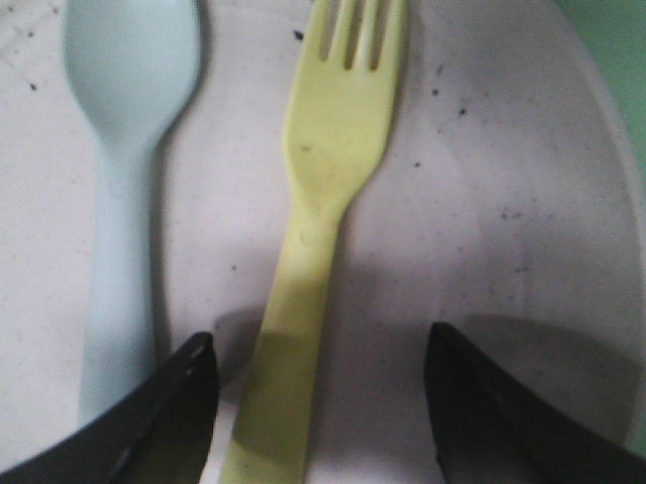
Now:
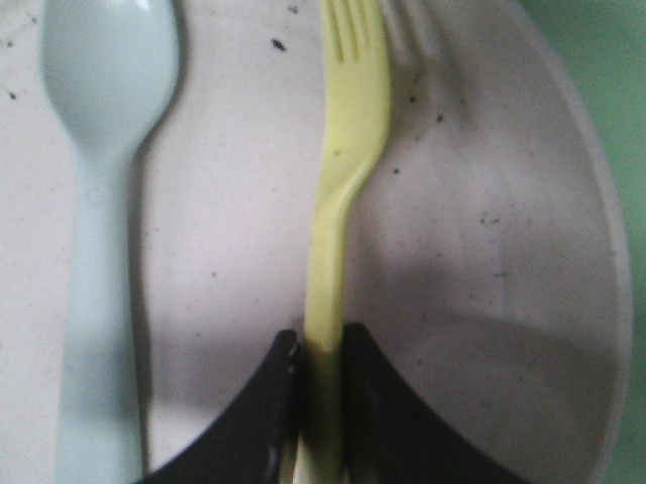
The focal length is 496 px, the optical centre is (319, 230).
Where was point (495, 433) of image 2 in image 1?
hidden
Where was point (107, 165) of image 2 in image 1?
[129, 157]
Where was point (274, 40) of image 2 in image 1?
[296, 32]
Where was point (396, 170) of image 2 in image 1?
[417, 164]
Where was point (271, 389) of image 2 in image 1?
on the gripper
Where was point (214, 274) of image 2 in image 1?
[234, 268]
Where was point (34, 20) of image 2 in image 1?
[56, 11]
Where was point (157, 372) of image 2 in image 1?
hidden
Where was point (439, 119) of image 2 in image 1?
[462, 112]
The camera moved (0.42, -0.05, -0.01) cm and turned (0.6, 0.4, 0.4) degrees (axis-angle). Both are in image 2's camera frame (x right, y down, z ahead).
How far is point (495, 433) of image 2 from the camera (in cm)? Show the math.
Same point in image 1: hidden, so can't triangulate
Estimated depth ≈ 11.9 cm
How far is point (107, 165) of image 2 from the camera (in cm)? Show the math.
Same point in image 1: (129, 157)
Lens distortion: small
With the camera's turn undone = (129, 157) rotated by (-0.6, -0.4, -0.4) degrees = (125, 163)
Parallax in x = 125 − 107 = 18 px
Pixels from centre = 125 − 319 = -194 px
Depth = (focal length × move right − pixels from centre × move ahead) / parallax = (496 × 0.42 − (-194) × (-0.01)) / 18 = (208.32 − 1.94) / 18 = 206.38 / 18 = 11.5 cm
